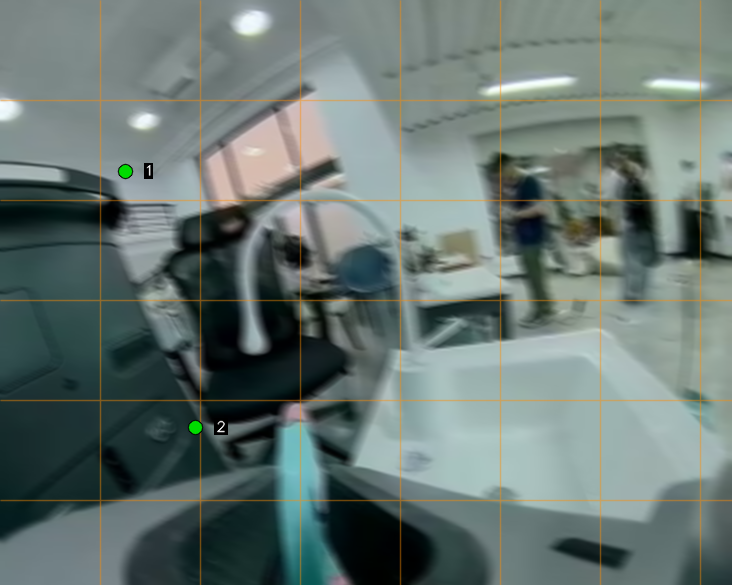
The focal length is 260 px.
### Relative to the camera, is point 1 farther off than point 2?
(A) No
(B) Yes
B

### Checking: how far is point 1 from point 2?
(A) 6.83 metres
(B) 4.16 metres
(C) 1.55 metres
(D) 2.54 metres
A

